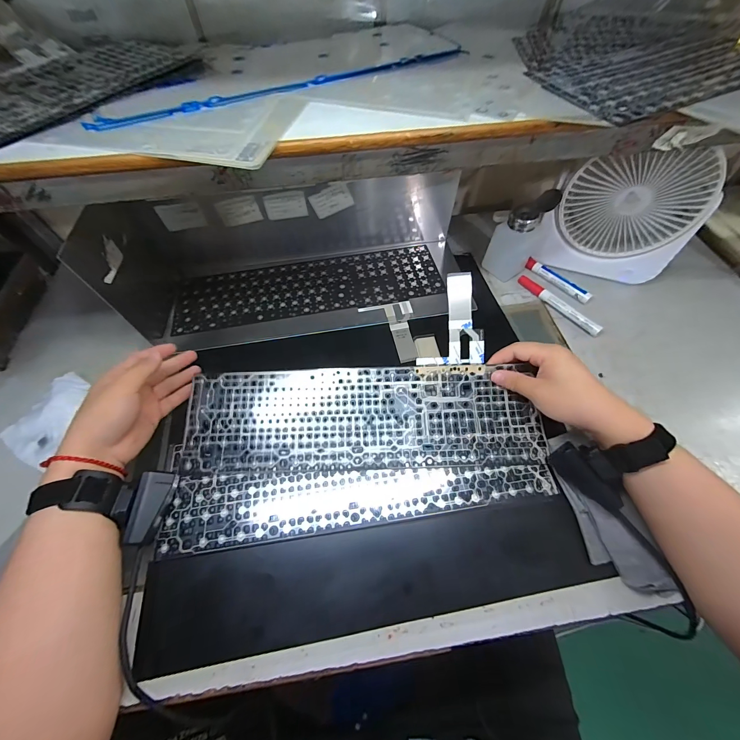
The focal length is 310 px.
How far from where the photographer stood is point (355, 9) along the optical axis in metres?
0.389

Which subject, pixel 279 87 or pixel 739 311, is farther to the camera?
pixel 739 311

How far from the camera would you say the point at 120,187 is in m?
0.273

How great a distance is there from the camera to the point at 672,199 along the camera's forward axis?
1.343 ft

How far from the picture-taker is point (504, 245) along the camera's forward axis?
0.500m

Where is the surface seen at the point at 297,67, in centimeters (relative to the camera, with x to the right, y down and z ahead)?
(-7.7, -32.3, 33.5)

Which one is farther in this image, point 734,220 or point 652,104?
point 734,220

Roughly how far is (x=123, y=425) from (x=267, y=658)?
0.873 ft

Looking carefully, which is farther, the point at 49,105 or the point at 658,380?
the point at 658,380

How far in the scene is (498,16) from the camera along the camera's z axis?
16.91 inches

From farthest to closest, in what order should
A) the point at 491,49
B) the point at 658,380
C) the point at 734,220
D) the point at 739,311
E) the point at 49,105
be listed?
the point at 734,220, the point at 739,311, the point at 658,380, the point at 491,49, the point at 49,105

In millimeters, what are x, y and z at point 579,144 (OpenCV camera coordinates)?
(195, -210, 293)

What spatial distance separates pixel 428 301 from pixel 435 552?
13.39 inches

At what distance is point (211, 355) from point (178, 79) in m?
0.302

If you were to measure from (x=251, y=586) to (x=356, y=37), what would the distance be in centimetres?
62.5

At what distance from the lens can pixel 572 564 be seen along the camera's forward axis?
0.309 metres

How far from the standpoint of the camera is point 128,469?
1.131 feet

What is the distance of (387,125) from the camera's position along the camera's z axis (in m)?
0.259

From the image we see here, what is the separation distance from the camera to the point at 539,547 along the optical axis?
0.317 metres

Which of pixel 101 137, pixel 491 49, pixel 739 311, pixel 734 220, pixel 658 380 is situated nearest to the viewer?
pixel 101 137

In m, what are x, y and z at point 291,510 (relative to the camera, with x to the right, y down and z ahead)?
(-0.084, 0.151, 0.338)

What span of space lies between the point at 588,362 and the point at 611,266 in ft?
0.602

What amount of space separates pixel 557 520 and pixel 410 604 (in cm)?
17.3
